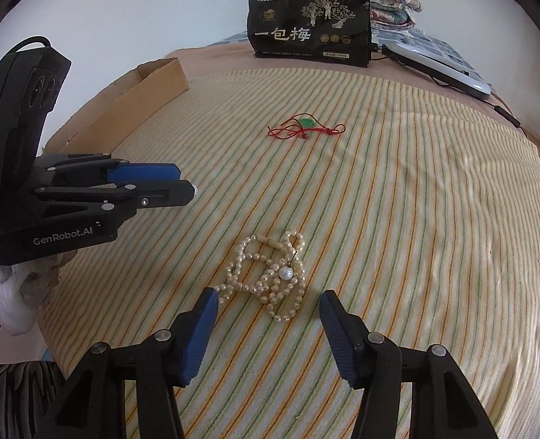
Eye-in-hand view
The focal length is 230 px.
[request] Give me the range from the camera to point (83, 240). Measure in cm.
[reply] 7.8 cm.
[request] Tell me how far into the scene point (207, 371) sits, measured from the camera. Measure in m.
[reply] 0.105 m.
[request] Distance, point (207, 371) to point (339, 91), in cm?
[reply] 31.4 cm.
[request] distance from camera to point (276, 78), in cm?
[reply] 29.1 cm.
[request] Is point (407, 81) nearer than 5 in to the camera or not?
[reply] No.
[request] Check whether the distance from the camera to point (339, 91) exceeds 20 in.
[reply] No.
